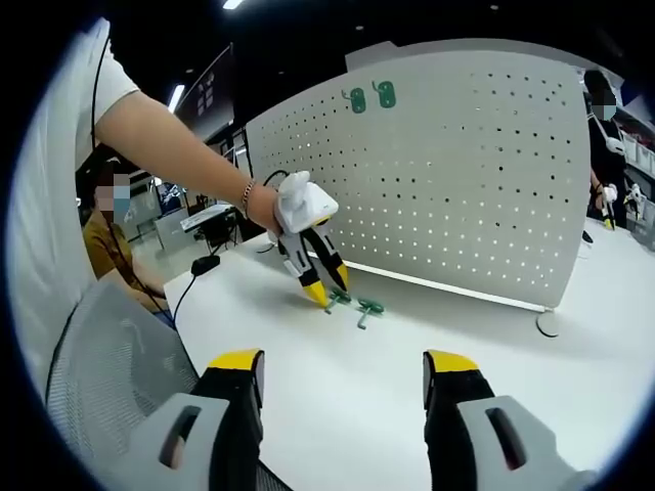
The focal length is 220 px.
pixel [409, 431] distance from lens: 0.15 meters
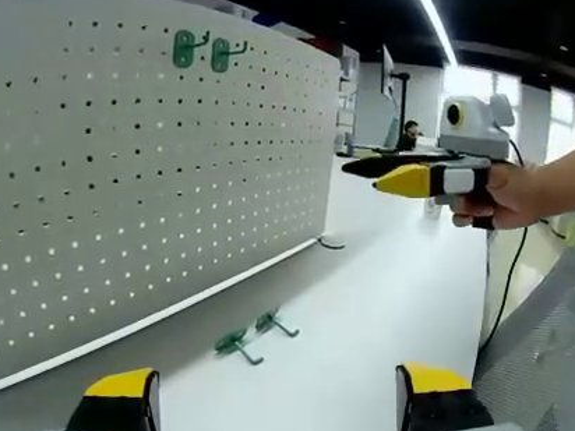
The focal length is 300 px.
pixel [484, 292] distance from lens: 0.45 meters
